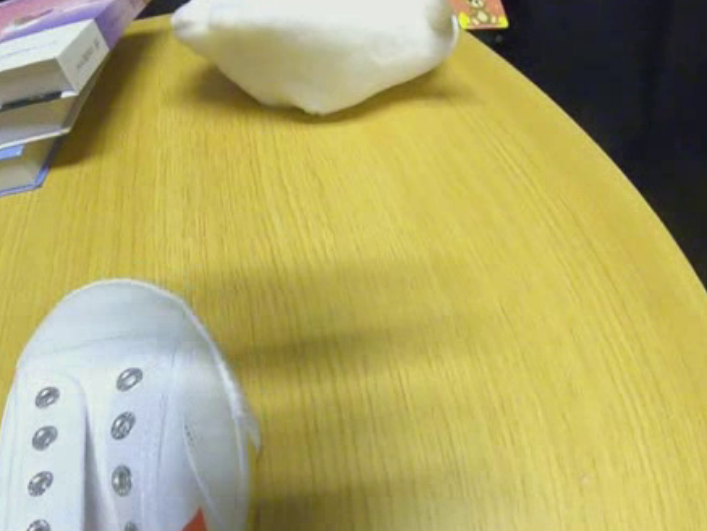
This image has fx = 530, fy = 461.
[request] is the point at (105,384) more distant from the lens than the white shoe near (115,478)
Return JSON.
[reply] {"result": true}
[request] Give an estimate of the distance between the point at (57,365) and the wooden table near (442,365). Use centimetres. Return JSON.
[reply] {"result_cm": 14.7}
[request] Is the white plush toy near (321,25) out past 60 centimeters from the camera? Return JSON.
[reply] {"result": false}
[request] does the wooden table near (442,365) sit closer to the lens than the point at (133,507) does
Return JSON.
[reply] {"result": false}
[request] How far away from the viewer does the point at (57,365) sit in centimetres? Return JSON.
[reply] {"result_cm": 15.1}
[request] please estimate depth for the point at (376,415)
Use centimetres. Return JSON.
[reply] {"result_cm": 19.6}
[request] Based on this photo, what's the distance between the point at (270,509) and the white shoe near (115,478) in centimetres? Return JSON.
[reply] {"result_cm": 6.5}
